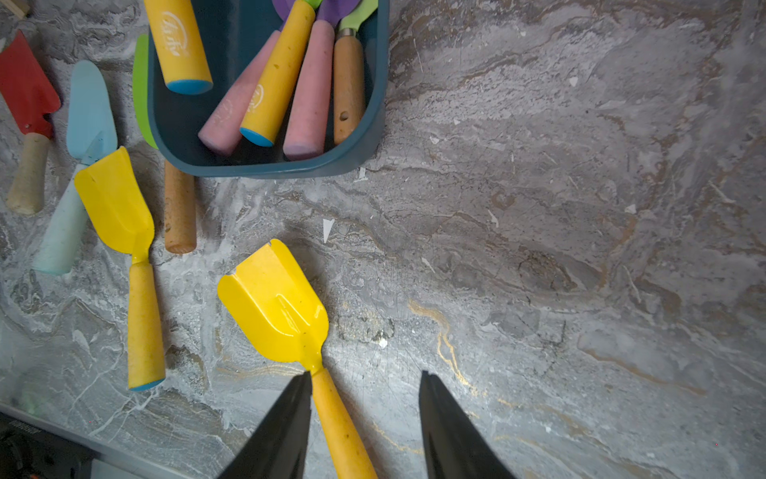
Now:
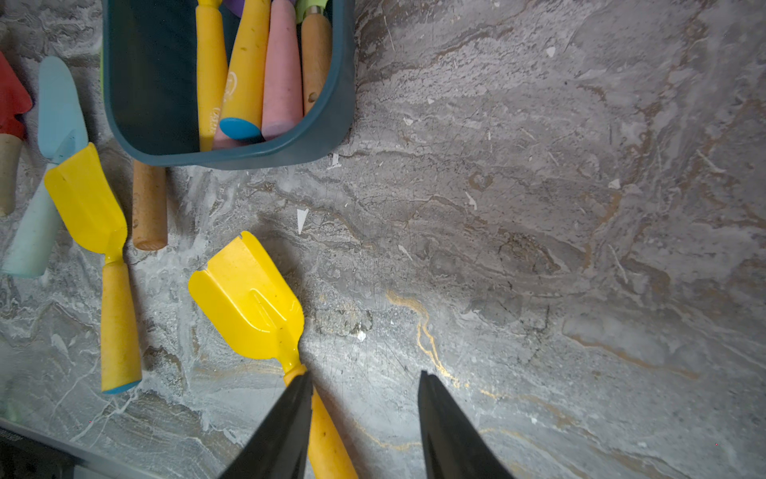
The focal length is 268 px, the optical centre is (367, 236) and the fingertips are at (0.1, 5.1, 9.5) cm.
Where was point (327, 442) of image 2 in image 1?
[350, 444]
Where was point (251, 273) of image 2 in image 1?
[278, 279]
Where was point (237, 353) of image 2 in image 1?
[261, 355]
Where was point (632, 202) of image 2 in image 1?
[647, 227]
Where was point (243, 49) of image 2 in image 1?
[276, 66]
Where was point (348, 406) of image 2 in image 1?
[367, 410]
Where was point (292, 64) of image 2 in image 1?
[324, 87]
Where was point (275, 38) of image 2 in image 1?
[310, 60]
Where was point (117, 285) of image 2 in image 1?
[143, 285]
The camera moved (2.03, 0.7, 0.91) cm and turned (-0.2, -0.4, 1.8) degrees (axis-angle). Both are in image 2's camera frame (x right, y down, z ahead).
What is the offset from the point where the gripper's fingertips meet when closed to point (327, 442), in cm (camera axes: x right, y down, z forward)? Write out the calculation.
Match in image 1: (350, 444)
Lens distortion: small
Corrected for the turn = (350, 444) rotated by (0.2, 0.4, -1.8) degrees = (358, 443)
Parallax in x = 358 - 327 = 31 px
Pixels from centre = 358 - 367 = -9 px
Depth = (focal length * move right - pixels from centre * move ahead) / parallax = (268 * 2.03 - (-9) * 0.91) / 31 = (544.04 - (-8.19)) / 31 = 552.23 / 31 = 17.8 cm
Right of the camera: about -2.7 cm
Down from the camera: about 12.8 cm
From the fingertips = (right, down, depth) - fingertips = (-2.7, 12.8, 17.8) - (0.1, 5.1, 9.5) = (-2.8, 7.7, 8.3) cm
Between the fingers? no
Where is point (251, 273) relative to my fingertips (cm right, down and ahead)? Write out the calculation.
Match in image 1: (278, 279)
Lens distortion: small
Corrected for the turn = (278, 279) rotated by (0.2, 0.4, -1.8) degrees = (281, 281)
Parallax in x = 281 - 251 = 30 px
Pixels from centre = 281 - 367 = -86 px
Depth = (focal length * move right - pixels from centre * move ahead) / parallax = (268 * 2.03 - (-86) * 0.91) / 30 = (544.04 - (-78.26)) / 30 = 622.3 / 30 = 20.7 cm
Right of the camera: about -9.0 cm
Down from the camera: about 2.7 cm
From the fingertips = (right, down, depth) - fingertips = (-9.0, 2.7, 20.7) - (0.1, 5.1, 9.5) = (-9.1, -2.4, 11.2) cm
Between the fingers? no
